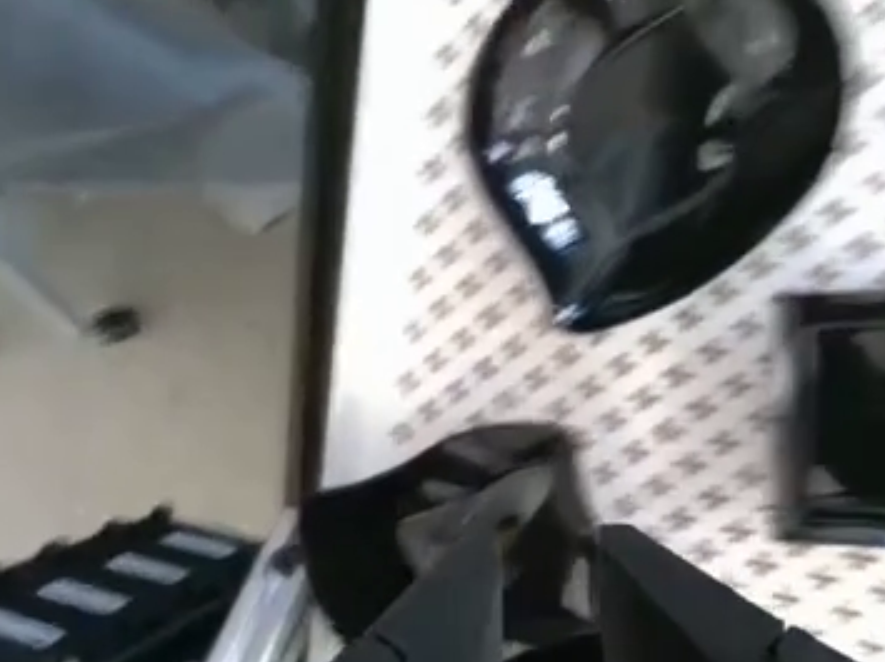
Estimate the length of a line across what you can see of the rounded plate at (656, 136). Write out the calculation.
Real size ~ 8.4 cm
Opposite edges: (471, 158), (826, 158)
Size in pixels = 826 - 471 = 355 px
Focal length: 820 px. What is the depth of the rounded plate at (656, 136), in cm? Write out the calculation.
Distance from the camera = focal length * real size / size in pixels = 820 * 8.4 / 355 = 19.4 cm
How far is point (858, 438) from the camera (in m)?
0.206
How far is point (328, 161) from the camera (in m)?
0.245
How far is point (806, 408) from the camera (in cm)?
20.8
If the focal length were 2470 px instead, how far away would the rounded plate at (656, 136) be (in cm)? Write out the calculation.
Distance from the camera = focal length * real size / size in pixels = 2470 * 8.4 / 355 = 58.4 cm
